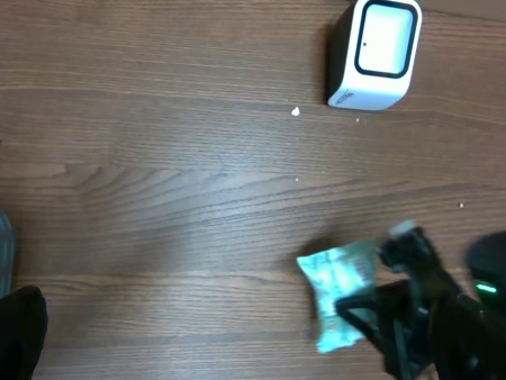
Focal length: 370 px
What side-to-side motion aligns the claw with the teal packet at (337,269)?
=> The side-to-side move that centers the gripper on the teal packet at (337,269) is 11.8 centimetres to the right.
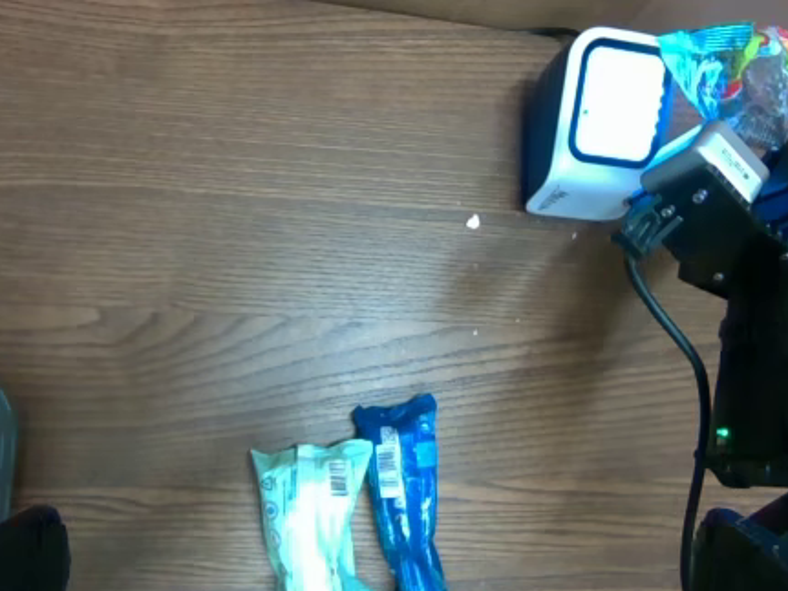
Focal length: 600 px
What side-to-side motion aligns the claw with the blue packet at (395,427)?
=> The side-to-side move that centers the gripper on the blue packet at (395,427) is 1.6 centimetres to the right.
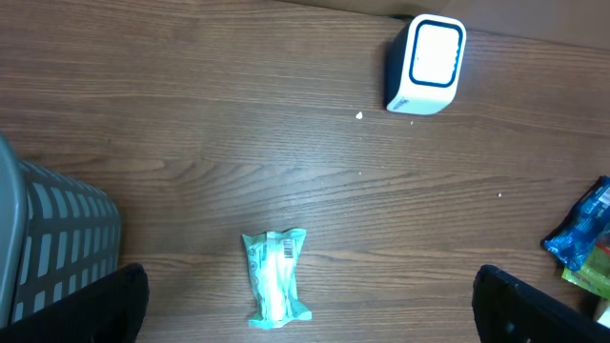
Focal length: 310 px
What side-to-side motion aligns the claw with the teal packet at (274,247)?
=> The side-to-side move that centers the gripper on the teal packet at (274,247) is 4.3 centimetres to the left.
